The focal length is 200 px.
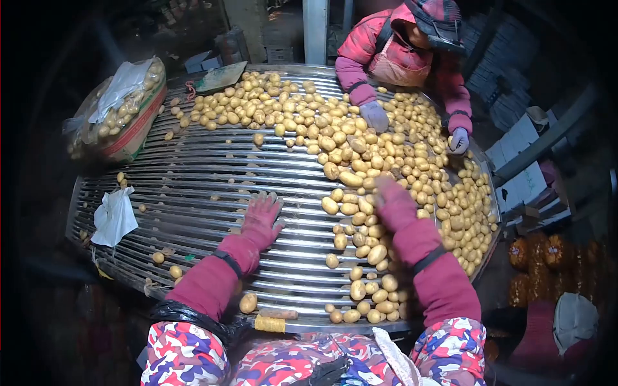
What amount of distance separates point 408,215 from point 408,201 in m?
0.036

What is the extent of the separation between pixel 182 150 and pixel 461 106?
3.543 ft

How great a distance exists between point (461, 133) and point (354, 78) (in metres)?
0.433

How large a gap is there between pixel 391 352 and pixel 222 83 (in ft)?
3.493

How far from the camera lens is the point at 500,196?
1086mm

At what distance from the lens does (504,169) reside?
78.2 centimetres

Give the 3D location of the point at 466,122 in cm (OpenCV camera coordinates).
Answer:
(50.9, -32.4, 50.4)

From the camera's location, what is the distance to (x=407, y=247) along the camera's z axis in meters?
0.362

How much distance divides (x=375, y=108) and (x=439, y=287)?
0.593 metres

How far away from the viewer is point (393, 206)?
1.370 ft

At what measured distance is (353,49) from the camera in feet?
1.705

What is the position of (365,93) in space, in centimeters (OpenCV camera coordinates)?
(15.3, -42.9, 59.6)

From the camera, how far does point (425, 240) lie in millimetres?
354

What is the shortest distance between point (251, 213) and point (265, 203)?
4.9 cm

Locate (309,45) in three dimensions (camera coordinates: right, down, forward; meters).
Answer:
(-0.054, -0.773, 0.658)

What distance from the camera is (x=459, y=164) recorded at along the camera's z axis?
2.150 feet

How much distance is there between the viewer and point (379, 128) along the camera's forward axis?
628 millimetres

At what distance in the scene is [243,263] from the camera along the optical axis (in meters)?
0.396
